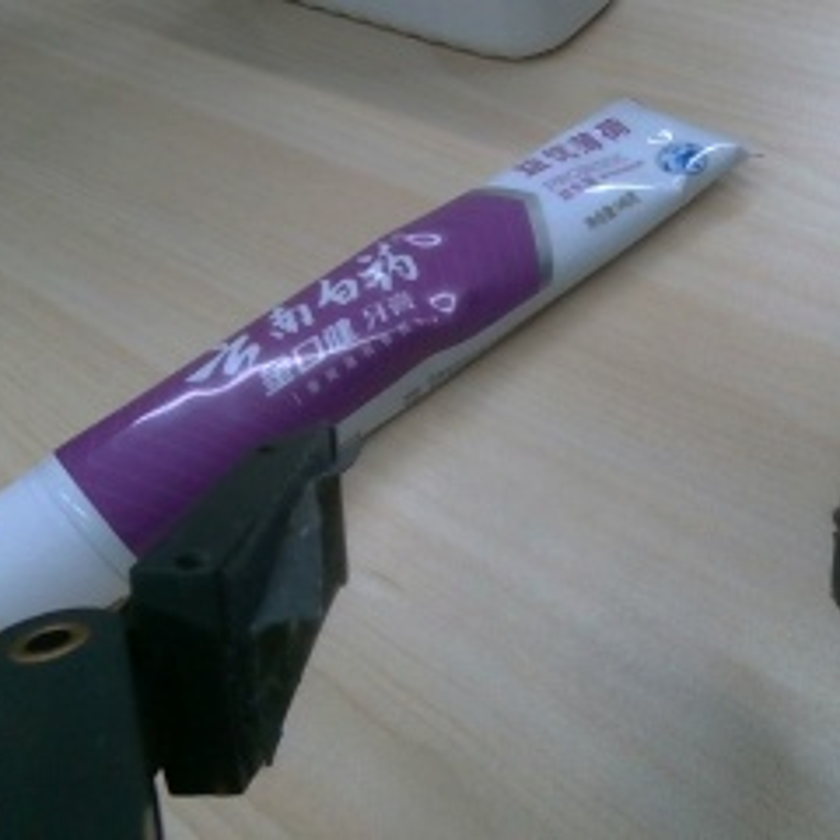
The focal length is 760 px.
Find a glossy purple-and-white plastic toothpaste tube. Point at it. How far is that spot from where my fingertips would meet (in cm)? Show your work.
Where the fingertips would meet: pixel (580, 464), depth ≈ 11.2 cm
Glossy purple-and-white plastic toothpaste tube: pixel (355, 348), depth ≈ 15.1 cm
Forward = object depth - fingertip depth = 15.1 - 11.2 = 3.9 cm
Right of the fingertips ≈ -4.2 cm
Down from the fingertips ≈ -2.1 cm
Total distance = sqrt(forward^2 + right^2 + down^2) = sqrt(3.9^2 + (-4.2)^2 + (-2.1)^2) = 6.1 cm
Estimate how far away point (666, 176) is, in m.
0.187
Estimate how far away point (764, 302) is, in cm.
18.3
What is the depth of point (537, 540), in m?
0.152
